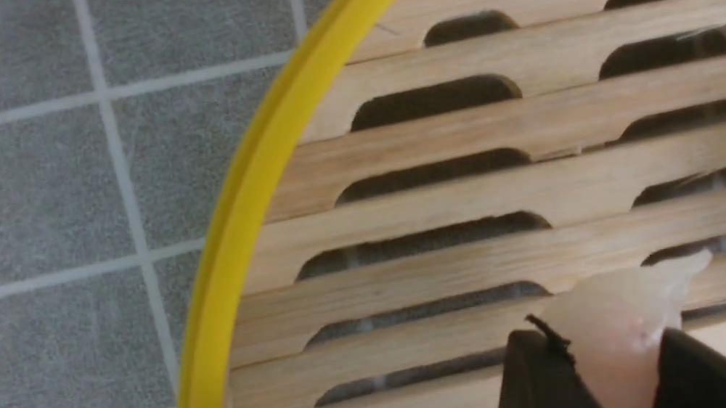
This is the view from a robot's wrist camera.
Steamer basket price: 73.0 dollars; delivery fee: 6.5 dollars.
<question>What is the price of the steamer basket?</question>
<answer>The steamer basket costs 73.0 dollars.</answer>
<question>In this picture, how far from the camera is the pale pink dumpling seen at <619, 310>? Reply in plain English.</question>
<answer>Roughly 4.7in.</answer>
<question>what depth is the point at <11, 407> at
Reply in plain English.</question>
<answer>Somewhere near 6.0in.</answer>
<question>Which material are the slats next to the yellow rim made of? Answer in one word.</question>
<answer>Wood</answer>
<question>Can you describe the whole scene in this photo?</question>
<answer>A slatted wooden surface with dark rounded slots sits inside a curved yellow rim, with a grey tiled surface to the left. At the lower right, dark gripper fingers are around a soft-looking, whitish-pink item.</answer>
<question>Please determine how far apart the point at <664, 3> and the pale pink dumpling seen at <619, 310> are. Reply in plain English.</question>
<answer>It's about 2.8in.</answer>
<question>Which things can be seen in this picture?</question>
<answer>There are grey tiles with pale lines, a yellow rim, slatted wood, dark gripper fingers and a whitish-pink item.</answer>
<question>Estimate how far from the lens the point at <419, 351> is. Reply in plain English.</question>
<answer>Close to 5.9in.</answer>
